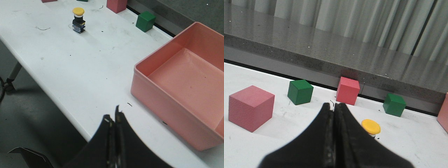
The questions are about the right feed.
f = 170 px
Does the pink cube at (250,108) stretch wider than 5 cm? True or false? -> true
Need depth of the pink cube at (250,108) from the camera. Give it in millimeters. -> That's 317 mm.
